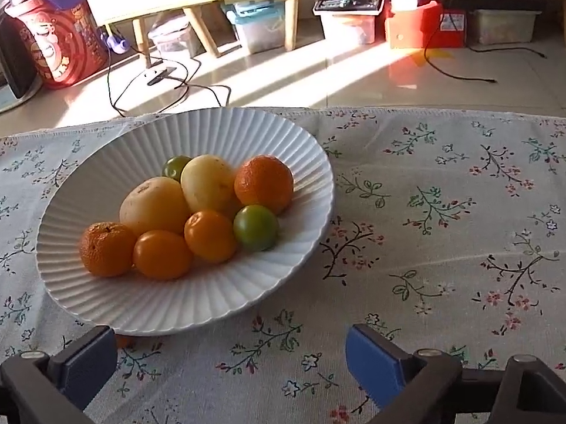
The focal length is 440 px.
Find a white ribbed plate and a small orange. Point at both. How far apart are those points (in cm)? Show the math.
White ribbed plate: pixel (132, 304), depth ≈ 25.3 cm
Small orange: pixel (262, 182), depth ≈ 27.0 cm
Offset across the image ≈ 10.7 cm
Depth offset = 27.0 - 25.3 = 1.7 cm
Total distance = sqrt(offset across the image^2 + depth offset^2) = sqrt(10.7^2 + 1.7^2) = 10.8 cm
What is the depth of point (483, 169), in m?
0.298
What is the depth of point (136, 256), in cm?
26.9
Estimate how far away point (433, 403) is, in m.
0.072
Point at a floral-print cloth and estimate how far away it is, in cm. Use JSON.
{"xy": [484, 237], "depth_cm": 25.8}
